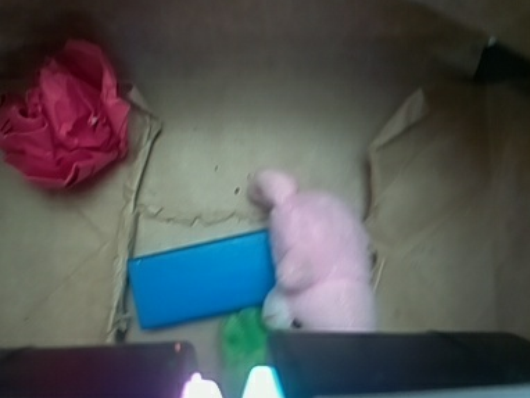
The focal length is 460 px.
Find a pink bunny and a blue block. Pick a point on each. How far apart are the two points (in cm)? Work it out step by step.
Pink bunny: at (323, 291), depth ≈ 17.4 cm
Blue block: at (225, 275), depth ≈ 20.0 cm
Offset in the image plane ≈ 3.7 cm
Depth offset = 20.0 − 17.4 = 2.6 cm
Distance = √(offset in the image plane² + depth offset²) = √(3.7² + 2.6²) = 4.5 cm
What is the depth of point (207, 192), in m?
0.219
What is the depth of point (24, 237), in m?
0.220
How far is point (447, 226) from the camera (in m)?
0.204
